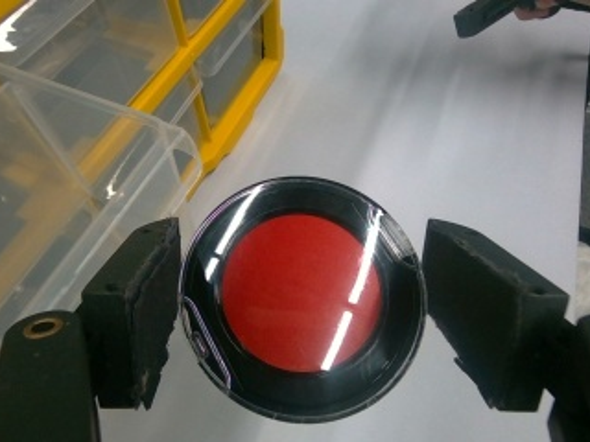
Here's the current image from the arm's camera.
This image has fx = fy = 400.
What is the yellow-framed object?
It is a storage unit with clear plastic drawers.
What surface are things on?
A plain, light grey tabletop
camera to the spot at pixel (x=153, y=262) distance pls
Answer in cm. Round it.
8 cm
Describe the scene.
A gripper's two dark jaws are on either side of a round, shiny black object with a red centre. To the left is a yellow-framed unit with clear drawers, one of them pulled out. Part of another dark device, with what looks like a hand, shows at the top right.
